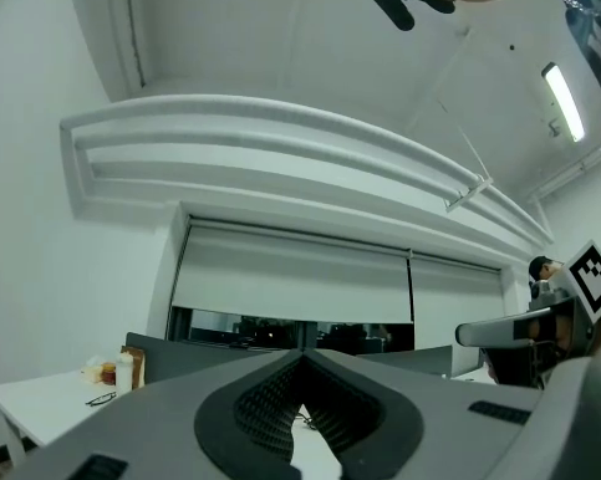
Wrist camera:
Operator: Which is farther from the spot the photo was taken from, the spot at pixel (418, 121) or the spot at pixel (356, 148)?
Robot: The spot at pixel (418, 121), it's more distant.
Operator: how far between the spot at pixel (311, 190) and the spot at pixel (468, 219)
Robot: approx 1.53 m
Operator: In this image, is the spot at pixel (246, 321) over 0.7 m away from the camera?
Robot: yes
Operator: Can you tell me whether the spot at pixel (468, 219) or the spot at pixel (311, 190) is closer to the camera?
Robot: It looks like the spot at pixel (311, 190) is nearer.
Operator: camera to the spot at pixel (456, 306) distance pls
Robot: That's 1.40 m.
Operator: What depth does the camera see the spot at pixel (276, 249) at?
Robot: That's 1.28 m.
